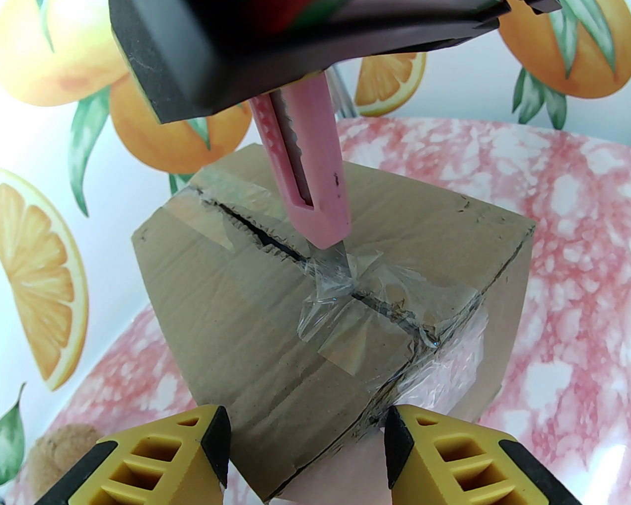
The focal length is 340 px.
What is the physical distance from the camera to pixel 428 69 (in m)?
0.53

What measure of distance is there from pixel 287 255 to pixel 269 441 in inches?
3.10

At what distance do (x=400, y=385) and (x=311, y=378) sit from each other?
0.03 meters

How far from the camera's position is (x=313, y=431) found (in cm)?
8.5

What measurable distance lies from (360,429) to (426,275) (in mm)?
56

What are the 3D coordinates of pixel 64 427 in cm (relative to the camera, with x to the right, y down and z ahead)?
(-21.3, 14.9, 18.7)

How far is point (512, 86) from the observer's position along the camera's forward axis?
1.446 feet

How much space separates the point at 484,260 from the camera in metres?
0.11

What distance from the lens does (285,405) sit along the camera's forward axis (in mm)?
94

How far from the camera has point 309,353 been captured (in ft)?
0.34

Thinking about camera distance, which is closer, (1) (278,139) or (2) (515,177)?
(1) (278,139)

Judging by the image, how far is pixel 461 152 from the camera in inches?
17.45

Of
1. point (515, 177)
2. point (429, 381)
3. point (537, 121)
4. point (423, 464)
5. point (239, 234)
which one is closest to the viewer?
point (423, 464)

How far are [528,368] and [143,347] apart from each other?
17.51 inches

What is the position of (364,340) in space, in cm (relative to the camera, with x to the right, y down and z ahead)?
(1.5, 2.7, 10.1)

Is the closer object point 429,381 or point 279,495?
point 279,495

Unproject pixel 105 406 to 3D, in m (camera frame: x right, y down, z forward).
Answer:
(-0.277, 0.205, 0.340)

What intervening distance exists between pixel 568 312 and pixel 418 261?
0.705 ft

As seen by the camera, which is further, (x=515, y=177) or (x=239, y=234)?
(x=515, y=177)

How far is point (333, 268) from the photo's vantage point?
12.7 centimetres

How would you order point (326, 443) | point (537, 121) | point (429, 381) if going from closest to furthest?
point (326, 443) → point (429, 381) → point (537, 121)

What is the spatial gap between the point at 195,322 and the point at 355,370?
0.245 ft

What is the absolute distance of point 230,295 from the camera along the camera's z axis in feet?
0.45
